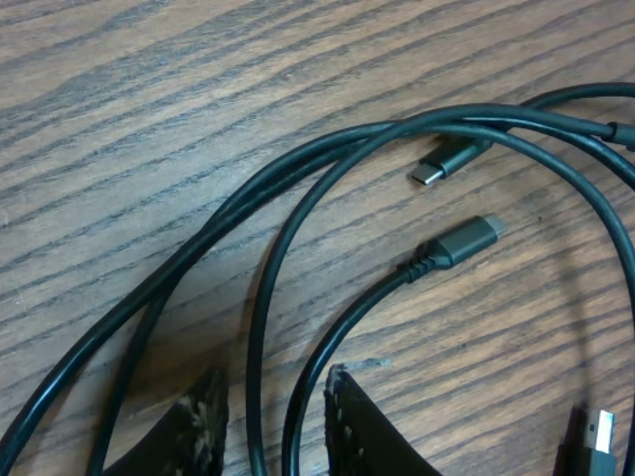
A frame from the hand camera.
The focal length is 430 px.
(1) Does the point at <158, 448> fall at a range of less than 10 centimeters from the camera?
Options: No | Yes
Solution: Yes
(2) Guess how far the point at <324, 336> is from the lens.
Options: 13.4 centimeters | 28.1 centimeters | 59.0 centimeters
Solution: 13.4 centimeters
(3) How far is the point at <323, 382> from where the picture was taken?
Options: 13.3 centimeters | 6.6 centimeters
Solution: 13.3 centimeters
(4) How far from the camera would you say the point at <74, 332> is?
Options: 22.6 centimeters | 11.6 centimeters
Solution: 11.6 centimeters
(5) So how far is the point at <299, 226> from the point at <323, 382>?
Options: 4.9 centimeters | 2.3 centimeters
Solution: 4.9 centimeters
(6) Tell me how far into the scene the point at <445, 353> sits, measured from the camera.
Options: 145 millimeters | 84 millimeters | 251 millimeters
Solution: 145 millimeters
